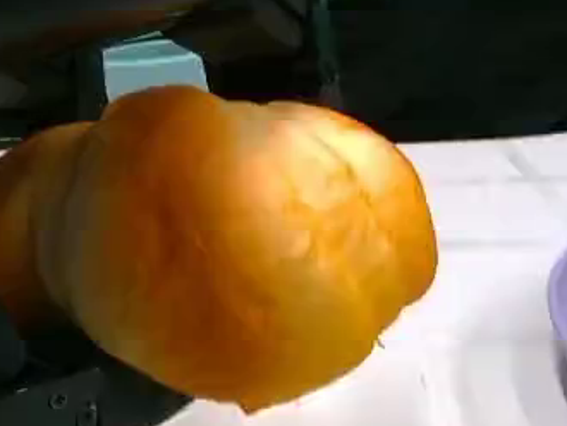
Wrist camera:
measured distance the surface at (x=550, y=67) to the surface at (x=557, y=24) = 5 cm
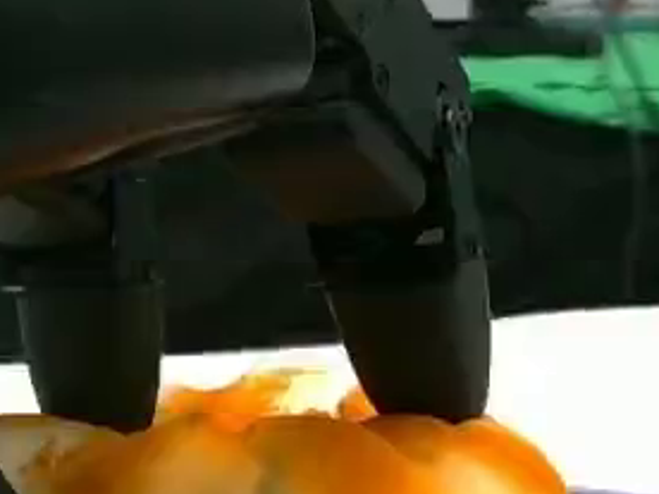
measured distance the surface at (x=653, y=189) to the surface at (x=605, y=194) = 4 cm
